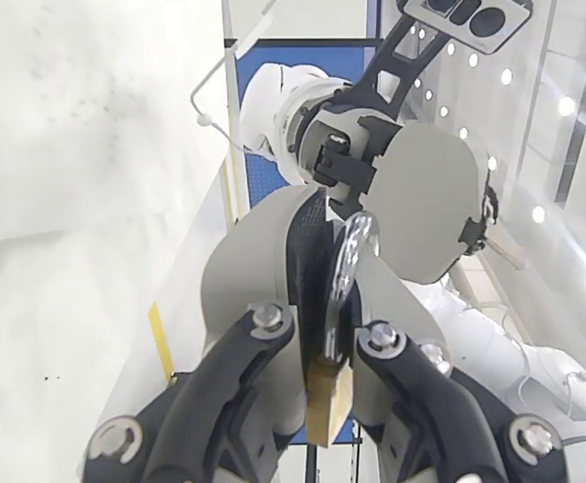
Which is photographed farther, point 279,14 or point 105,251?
point 279,14

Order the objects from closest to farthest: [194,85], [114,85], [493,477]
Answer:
[493,477], [114,85], [194,85]

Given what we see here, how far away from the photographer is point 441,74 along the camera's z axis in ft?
31.09

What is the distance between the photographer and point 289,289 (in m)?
0.11

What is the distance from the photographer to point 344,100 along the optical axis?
26.9 cm

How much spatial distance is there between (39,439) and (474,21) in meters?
0.33

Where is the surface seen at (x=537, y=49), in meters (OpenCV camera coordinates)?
(4.061, -3.189, 6.585)

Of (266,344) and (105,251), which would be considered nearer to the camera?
(266,344)

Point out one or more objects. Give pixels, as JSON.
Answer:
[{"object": "padlock", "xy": [327, 404]}]

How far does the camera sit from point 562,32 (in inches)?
237.23

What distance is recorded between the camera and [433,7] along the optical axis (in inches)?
8.07

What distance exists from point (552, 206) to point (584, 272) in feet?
3.94

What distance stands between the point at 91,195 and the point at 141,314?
0.14 m

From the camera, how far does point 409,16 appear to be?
226mm

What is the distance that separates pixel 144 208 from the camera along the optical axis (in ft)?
1.23

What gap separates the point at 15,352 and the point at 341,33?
2858 mm

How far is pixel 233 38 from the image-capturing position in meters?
2.81

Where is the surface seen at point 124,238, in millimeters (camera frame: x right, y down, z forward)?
(-129, -3, 341)
